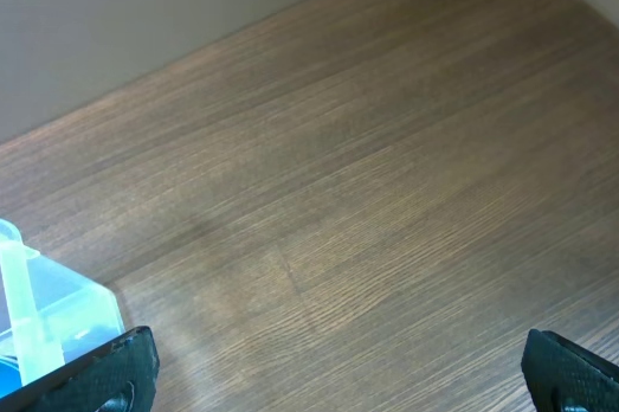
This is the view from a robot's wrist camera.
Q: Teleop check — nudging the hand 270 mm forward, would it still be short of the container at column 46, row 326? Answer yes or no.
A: No
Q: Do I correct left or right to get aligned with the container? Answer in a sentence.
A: The side of the gripper that the container is on is the left.
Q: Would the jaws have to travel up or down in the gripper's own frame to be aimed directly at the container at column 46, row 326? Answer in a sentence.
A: For pointing at the container at column 46, row 326, the required vertical shift in gripper coordinates is down.
